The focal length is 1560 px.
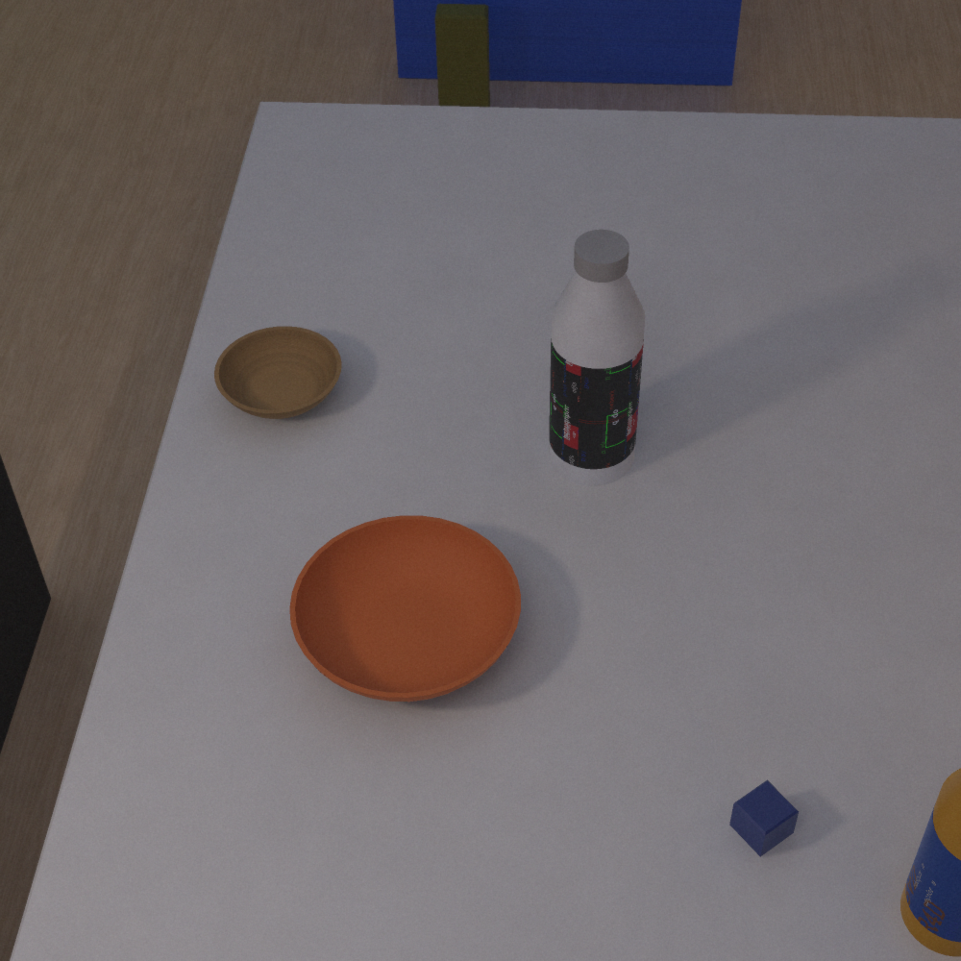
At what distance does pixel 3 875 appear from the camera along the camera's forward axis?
153.1 centimetres

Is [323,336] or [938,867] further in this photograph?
[323,336]

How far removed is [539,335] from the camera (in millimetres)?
1050

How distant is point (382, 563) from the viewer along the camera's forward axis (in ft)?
2.962

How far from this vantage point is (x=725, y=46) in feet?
7.827

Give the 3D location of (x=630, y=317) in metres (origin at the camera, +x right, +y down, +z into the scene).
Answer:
(0.084, -0.091, 0.873)

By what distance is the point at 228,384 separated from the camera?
1.002 meters

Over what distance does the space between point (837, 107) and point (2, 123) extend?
1.286m

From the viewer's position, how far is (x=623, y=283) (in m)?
0.863

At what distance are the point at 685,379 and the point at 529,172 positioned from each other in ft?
0.811

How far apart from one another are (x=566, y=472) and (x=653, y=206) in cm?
28.2

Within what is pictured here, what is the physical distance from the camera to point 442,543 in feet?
2.957

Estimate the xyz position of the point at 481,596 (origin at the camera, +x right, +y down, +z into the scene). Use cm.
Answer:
(0.1, 6.6, 88.6)

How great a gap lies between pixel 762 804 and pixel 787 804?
0.041 feet

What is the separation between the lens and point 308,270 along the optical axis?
1101mm

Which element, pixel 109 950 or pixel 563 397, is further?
pixel 563 397
